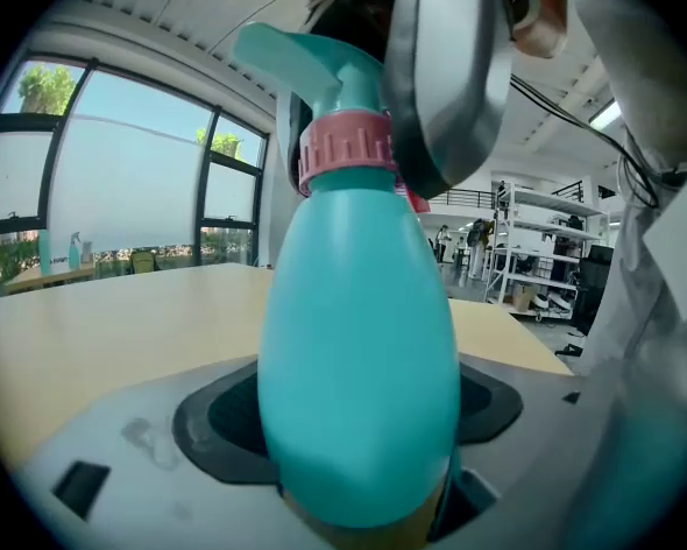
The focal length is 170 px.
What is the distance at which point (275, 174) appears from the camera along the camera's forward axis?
230.9cm

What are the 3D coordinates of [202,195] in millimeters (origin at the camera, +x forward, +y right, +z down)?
(1720, -1741, -952)

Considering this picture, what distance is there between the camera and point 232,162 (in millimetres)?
1929

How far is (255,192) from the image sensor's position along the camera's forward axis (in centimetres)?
241.3

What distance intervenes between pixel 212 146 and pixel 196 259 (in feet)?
4.76

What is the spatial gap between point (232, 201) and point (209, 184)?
0.40m

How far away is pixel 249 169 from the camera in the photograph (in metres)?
2.20

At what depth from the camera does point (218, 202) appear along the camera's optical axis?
77.24 inches

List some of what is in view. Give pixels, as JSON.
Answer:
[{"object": "pink collar", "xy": [344, 153]}]

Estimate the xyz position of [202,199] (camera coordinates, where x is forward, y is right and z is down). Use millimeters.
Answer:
(1739, -1745, -898)

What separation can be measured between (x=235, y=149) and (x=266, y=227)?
1.23m

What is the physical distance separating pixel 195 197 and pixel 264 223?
1.04 metres

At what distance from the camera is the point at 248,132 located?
2.00 metres

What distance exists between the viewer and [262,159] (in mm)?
2325

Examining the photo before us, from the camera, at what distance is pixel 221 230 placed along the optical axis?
83.55 inches
